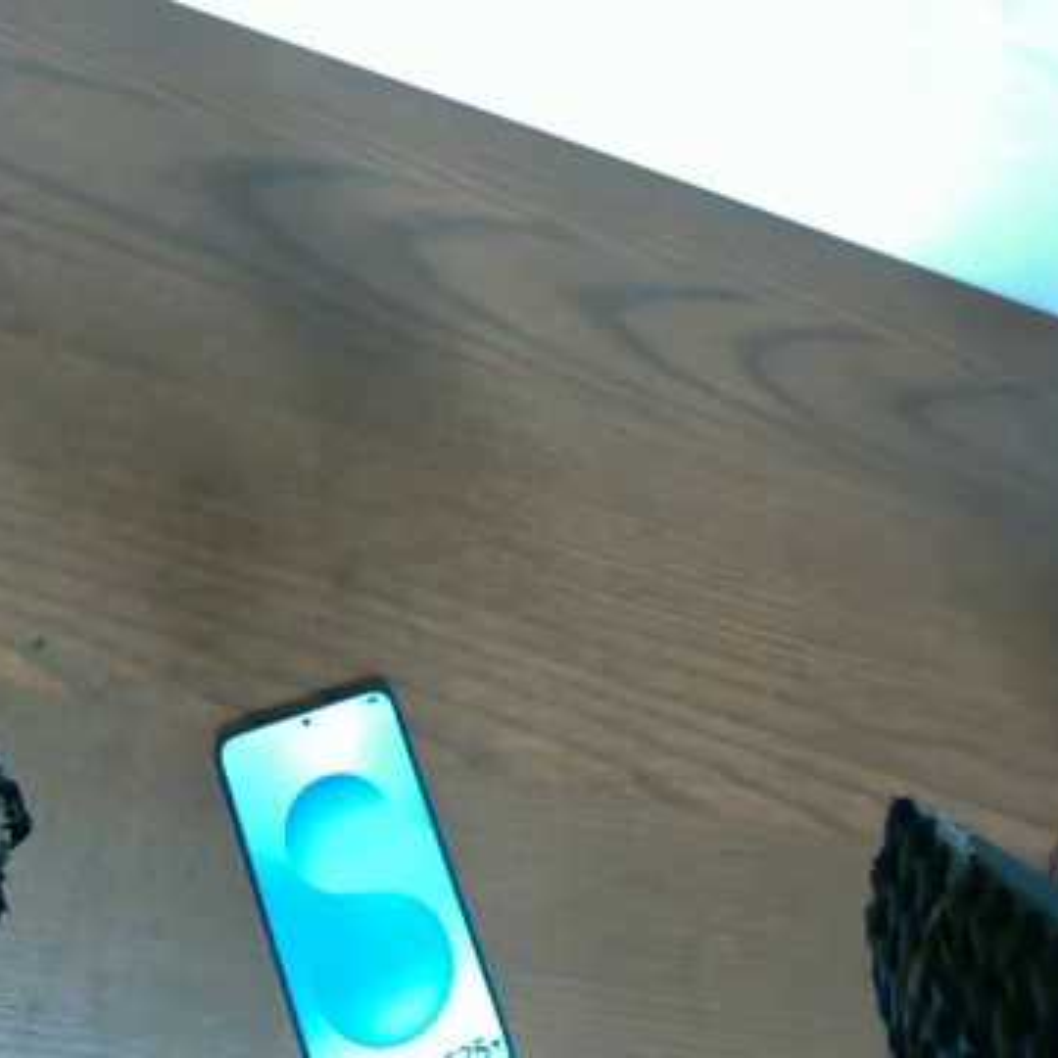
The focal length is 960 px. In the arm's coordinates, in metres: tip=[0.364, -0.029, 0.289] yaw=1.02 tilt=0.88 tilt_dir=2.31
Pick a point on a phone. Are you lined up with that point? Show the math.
Phone: pixel (330, 806)
Where the gripper would land if lowered vertically: (193, 893)
Offset right in the image ≈ 0.048 m
Offset up in the image ≈ 0.032 m
Image right, in the arm's axes = (cos(yaw), sin(yaw)) = (cos(1.02), sin(1.02)) = (0.523, 0.852)
Image up, in the arm's axes = (-sin(yaw), cos(yaw)) = (-0.852, 0.523)
Move = offset right · image right + offset up · image up = 0.048 · (0.523, 0.852) + 0.032 · (-0.852, 0.523) = (-0.002, 0.058) m
Target = tip + move = (0.364, -0.029) + (-0.002, 0.058) = (0.362, 0.029) m
Length of the move = √((-0.002)² + 0.058²) = 0.058 m
Lined up (within 0.02 m)? 0.058 ≥ 0.02, so no
